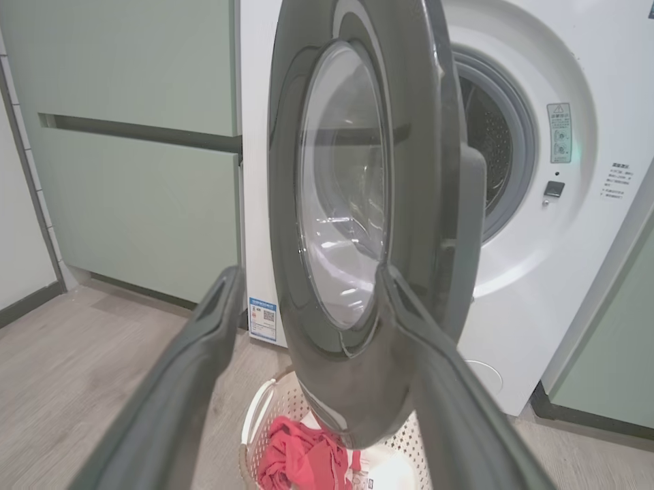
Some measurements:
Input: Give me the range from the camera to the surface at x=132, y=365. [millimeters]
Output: 754 mm
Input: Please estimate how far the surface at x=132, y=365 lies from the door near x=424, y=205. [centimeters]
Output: 83.4 cm
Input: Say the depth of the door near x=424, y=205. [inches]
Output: 5.5 in
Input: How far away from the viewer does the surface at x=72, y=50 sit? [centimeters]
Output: 60.4 cm
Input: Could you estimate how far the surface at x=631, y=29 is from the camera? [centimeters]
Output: 36.3 cm
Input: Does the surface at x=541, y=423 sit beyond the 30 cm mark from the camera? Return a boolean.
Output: true
